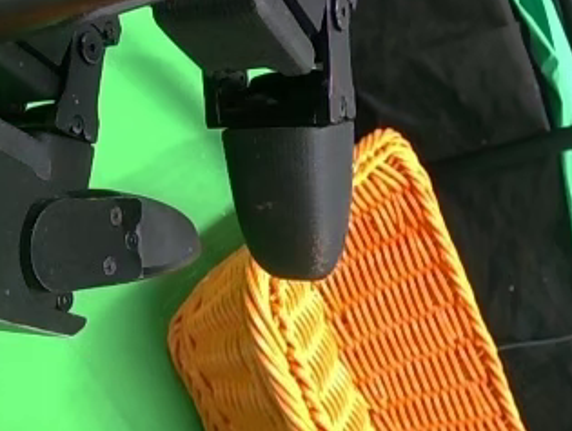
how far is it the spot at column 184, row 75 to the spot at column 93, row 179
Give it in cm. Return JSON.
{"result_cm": 9.9}
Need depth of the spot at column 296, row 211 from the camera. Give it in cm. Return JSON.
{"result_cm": 13.9}
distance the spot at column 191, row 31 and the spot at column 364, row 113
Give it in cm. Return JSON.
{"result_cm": 70.6}
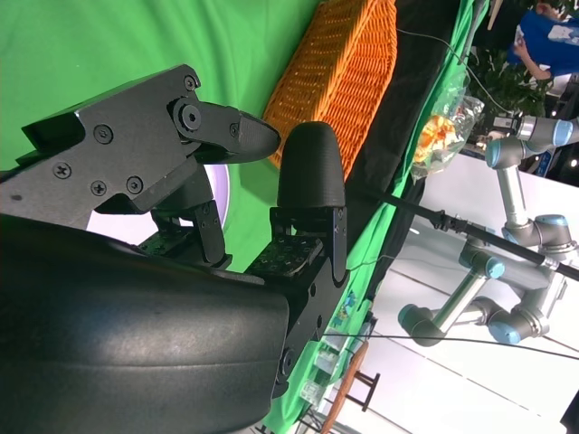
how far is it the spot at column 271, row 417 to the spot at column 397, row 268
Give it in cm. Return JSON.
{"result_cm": 120.3}
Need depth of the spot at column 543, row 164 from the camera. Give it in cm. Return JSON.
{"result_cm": 490.6}
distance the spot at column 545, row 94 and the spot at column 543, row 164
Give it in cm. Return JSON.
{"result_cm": 174.5}
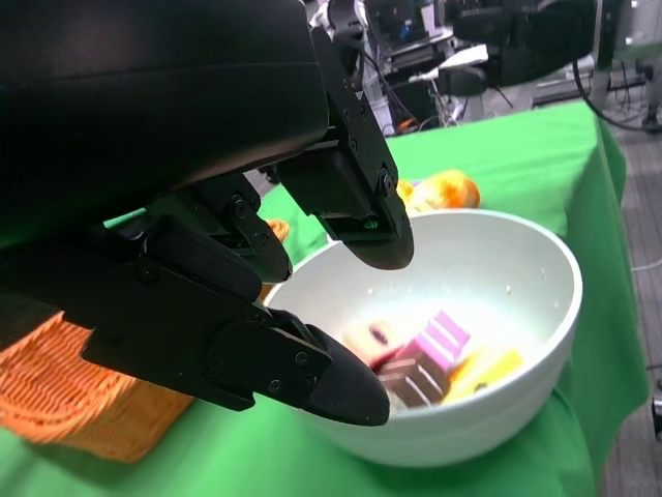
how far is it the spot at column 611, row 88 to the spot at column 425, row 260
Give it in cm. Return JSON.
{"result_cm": 336.1}
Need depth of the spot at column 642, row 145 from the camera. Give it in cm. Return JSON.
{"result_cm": 222.4}
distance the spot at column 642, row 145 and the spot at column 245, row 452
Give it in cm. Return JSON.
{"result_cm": 270.5}
